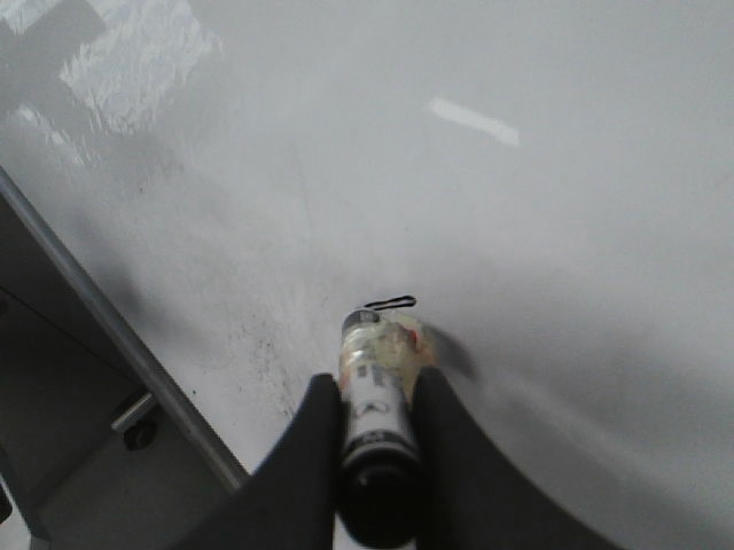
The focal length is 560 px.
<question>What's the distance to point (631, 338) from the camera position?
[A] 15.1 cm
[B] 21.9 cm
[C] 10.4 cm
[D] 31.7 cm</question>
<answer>[A] 15.1 cm</answer>
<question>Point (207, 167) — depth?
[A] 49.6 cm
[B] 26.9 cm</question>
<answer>[B] 26.9 cm</answer>
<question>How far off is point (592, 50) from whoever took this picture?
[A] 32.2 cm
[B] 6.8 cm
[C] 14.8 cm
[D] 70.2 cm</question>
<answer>[C] 14.8 cm</answer>
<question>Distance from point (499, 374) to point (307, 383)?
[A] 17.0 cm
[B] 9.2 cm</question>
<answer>[B] 9.2 cm</answer>
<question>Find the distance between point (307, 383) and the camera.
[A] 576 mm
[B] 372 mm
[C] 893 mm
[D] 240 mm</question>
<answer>[D] 240 mm</answer>
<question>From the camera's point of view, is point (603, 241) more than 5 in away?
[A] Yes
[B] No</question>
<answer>[A] Yes</answer>
